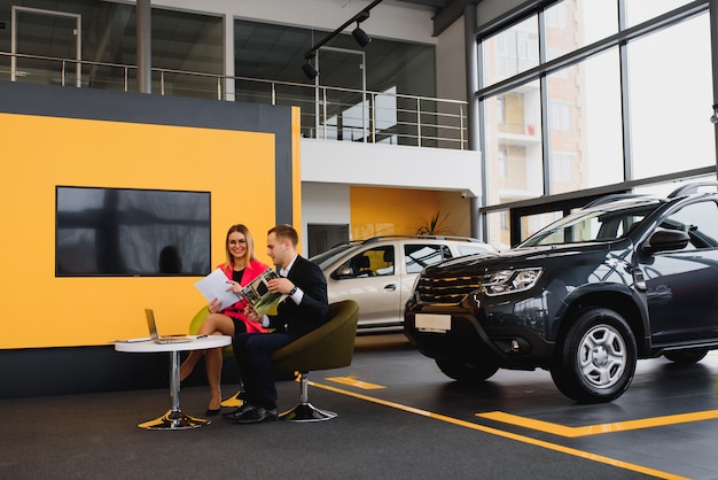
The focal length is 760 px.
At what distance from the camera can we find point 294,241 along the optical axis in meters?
4.98

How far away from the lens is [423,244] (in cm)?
962

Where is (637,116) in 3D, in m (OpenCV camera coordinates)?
(4.36, -1.93, 11.98)

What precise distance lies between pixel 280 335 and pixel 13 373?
2.70 m

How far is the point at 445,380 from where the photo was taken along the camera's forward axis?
658cm

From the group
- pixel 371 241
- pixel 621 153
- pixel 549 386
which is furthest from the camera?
pixel 621 153

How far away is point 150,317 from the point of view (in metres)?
4.75

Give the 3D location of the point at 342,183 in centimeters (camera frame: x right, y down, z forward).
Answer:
(-29, -100, 1351)

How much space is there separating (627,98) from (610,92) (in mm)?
495

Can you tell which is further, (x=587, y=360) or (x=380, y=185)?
(x=380, y=185)

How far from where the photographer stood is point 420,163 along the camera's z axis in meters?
14.1

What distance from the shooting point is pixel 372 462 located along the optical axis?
146 inches

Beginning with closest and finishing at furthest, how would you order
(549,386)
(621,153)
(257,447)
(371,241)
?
(257,447)
(549,386)
(371,241)
(621,153)

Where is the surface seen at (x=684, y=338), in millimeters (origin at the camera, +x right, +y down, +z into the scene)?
(2320, 700, 5457)

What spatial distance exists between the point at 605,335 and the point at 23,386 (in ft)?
14.9

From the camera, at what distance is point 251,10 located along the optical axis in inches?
578

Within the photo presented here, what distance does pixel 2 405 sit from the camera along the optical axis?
5.78 metres

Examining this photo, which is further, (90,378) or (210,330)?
(90,378)

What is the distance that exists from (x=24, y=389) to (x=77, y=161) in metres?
1.92

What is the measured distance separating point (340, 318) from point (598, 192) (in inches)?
347

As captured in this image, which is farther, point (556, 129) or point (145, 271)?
point (556, 129)

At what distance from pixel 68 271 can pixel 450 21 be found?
38.9 feet

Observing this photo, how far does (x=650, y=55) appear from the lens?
11805 millimetres
